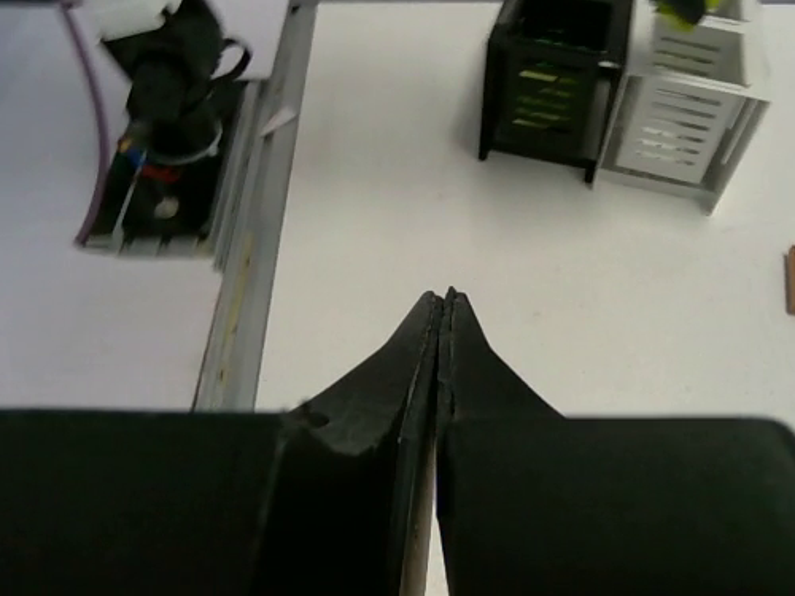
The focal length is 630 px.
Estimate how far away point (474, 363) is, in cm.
10.0
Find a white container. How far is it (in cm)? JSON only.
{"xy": [687, 116], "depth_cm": 49.5}
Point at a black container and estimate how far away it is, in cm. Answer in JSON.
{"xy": [577, 70], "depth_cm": 49.7}
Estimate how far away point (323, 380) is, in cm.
43.9
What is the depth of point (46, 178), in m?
0.547
